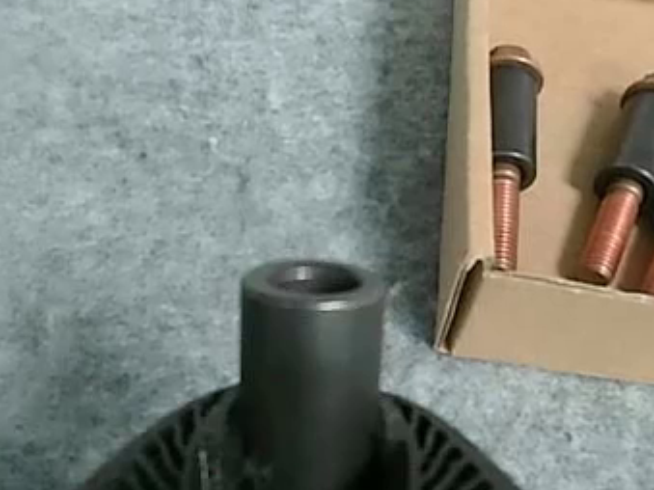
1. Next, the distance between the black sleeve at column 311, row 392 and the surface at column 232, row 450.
approximately 0.5 inches
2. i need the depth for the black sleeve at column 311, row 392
approximately 4.4 inches
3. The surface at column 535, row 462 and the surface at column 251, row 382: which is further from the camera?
the surface at column 535, row 462
